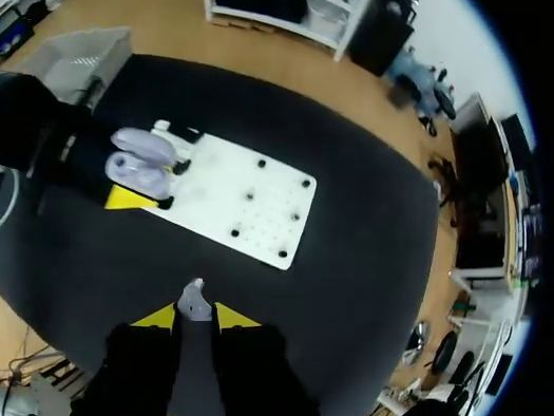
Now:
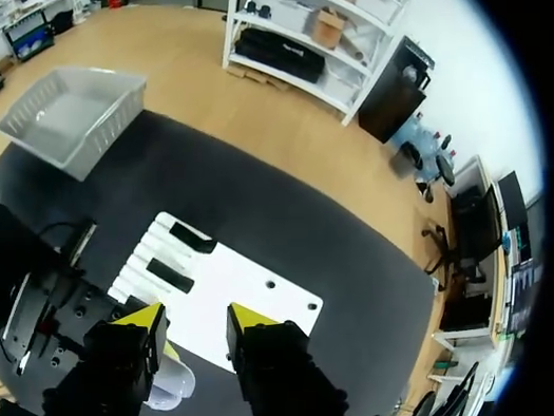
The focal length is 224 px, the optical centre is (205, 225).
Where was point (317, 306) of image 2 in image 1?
[310, 184]
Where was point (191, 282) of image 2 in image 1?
[187, 163]
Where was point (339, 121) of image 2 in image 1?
[330, 57]
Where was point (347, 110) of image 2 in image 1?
[336, 45]
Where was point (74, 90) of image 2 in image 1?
[67, 53]
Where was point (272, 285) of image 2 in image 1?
[263, 163]
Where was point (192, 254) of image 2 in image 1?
[186, 147]
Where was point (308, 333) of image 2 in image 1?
[305, 212]
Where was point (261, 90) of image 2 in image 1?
[247, 34]
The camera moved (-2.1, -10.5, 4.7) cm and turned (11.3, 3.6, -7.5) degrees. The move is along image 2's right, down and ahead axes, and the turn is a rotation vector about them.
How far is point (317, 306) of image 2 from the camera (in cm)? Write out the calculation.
Match in image 1: (310, 184)
Lens distortion: too large to triangulate
Depth by eye ≈ 29.8 cm
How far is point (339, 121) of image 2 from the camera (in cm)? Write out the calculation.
Match in image 1: (330, 57)
Lens distortion: too large to triangulate
Depth by eye ≈ 145.2 cm
